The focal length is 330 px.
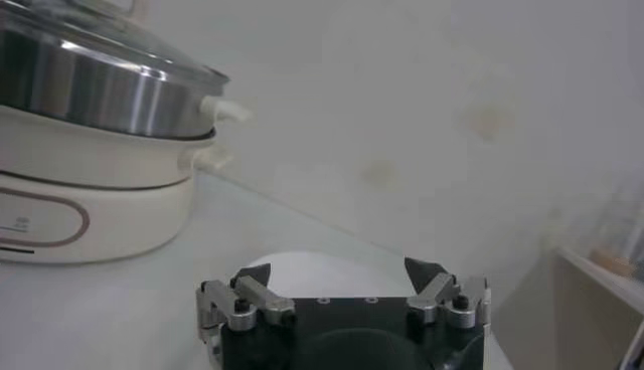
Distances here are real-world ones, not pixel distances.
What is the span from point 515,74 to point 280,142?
466mm

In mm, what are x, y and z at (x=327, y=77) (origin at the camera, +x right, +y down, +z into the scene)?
(6, -222, 649)

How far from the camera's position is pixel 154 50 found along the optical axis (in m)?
0.318

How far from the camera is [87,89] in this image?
278mm

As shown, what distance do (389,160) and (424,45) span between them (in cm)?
22.2

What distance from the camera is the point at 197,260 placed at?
1.372ft

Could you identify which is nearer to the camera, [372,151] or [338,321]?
[338,321]

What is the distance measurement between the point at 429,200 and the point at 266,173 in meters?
0.345

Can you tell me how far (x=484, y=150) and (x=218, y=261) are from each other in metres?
0.527

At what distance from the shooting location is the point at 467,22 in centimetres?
59.3

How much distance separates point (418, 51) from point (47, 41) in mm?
549

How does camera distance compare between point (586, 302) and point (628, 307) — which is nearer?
point (628, 307)

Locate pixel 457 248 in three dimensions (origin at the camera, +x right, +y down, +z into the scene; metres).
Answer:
(0.282, 0.122, 0.702)

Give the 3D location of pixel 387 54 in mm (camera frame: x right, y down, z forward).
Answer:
(119, -257, 623)

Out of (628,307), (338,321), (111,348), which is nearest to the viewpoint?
(338,321)

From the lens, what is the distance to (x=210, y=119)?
390mm

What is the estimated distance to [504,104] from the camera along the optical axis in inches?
24.41

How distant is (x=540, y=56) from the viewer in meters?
0.593

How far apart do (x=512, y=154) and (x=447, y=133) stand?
0.438ft

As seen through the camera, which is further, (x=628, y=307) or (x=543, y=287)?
(x=543, y=287)

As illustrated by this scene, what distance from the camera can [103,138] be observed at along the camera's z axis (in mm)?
295

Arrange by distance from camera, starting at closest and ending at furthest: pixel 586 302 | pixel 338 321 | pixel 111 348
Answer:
pixel 338 321 → pixel 111 348 → pixel 586 302

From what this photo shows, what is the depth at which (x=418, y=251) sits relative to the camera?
711mm
